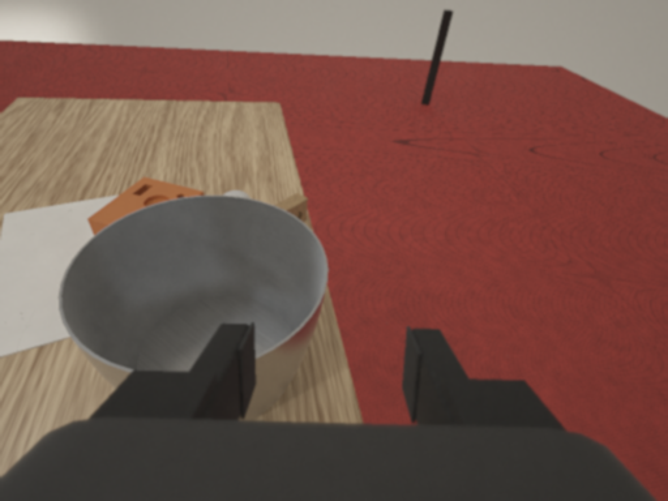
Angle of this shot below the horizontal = 41°
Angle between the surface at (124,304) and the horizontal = 79°
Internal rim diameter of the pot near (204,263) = 19.5cm
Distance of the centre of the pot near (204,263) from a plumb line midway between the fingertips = 17.4cm
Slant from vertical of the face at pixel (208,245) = 10°
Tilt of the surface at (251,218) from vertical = 5°
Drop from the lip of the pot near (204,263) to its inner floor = 12.4cm
